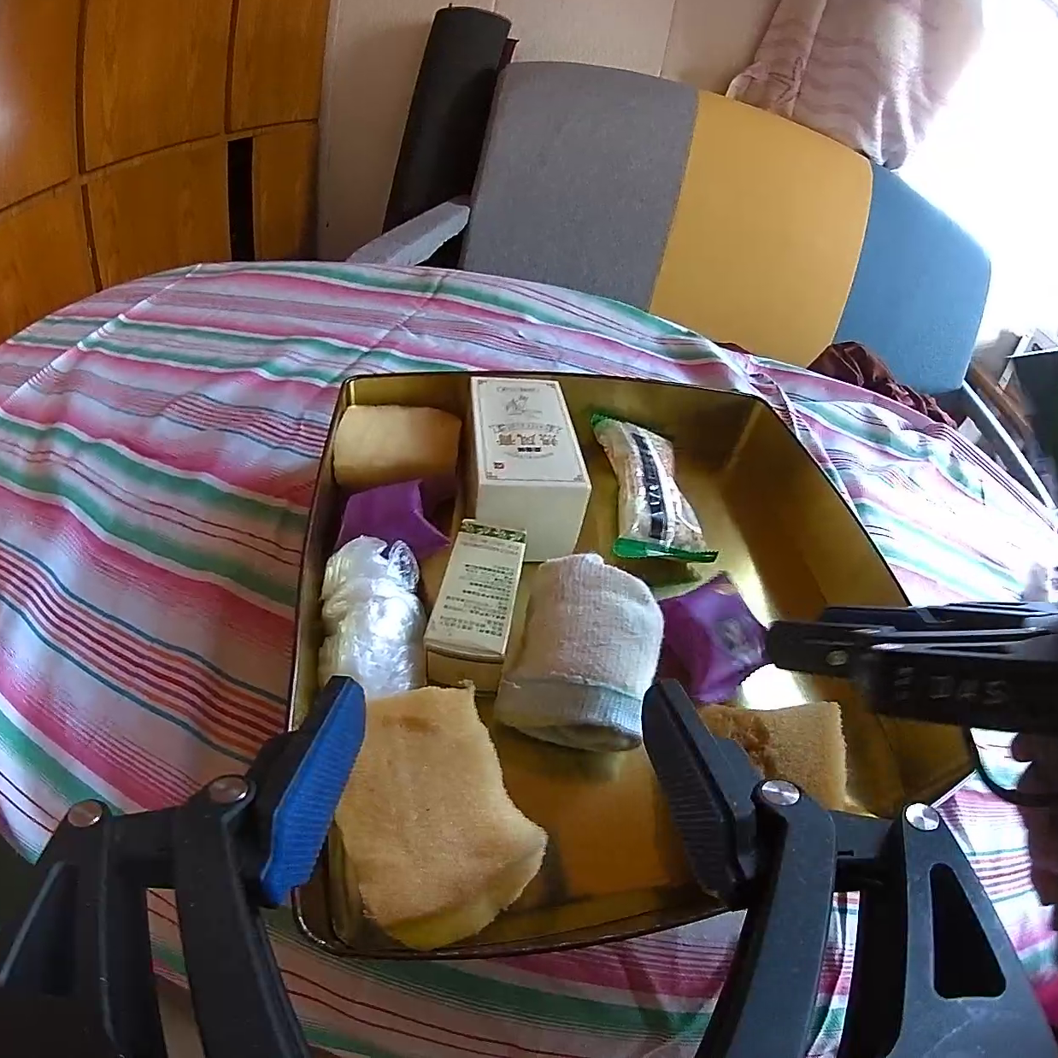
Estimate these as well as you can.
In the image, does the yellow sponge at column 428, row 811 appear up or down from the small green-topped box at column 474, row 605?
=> down
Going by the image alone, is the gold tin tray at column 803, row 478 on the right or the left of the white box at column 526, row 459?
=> right
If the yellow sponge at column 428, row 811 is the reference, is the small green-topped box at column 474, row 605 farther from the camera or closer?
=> farther
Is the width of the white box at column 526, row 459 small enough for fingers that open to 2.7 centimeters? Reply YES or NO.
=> NO
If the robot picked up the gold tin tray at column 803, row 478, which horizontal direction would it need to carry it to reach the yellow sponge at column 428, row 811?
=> left
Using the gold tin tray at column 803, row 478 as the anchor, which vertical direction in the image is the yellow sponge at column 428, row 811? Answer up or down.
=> down
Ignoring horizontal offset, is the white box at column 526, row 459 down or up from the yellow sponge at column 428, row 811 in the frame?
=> up
